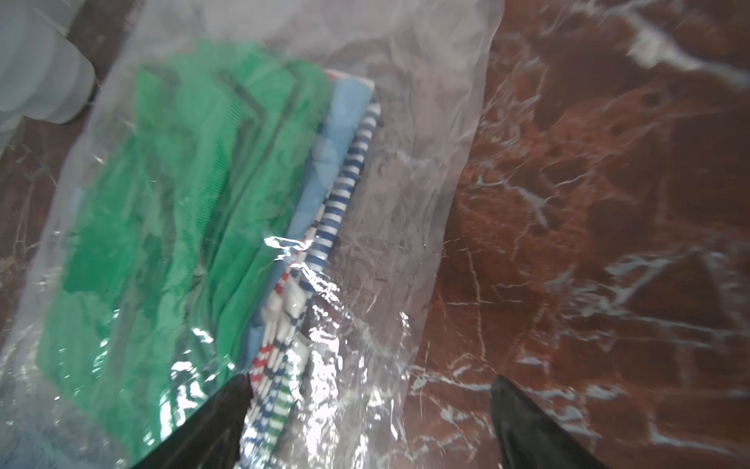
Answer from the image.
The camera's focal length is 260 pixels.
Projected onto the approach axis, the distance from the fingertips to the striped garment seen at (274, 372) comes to 6 centimetres.
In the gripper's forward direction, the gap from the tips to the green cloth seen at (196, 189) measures 10 centimetres.
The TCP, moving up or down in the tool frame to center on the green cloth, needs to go 4 centimetres up.
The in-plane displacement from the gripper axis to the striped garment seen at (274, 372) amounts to 6 centimetres left and 7 centimetres down.
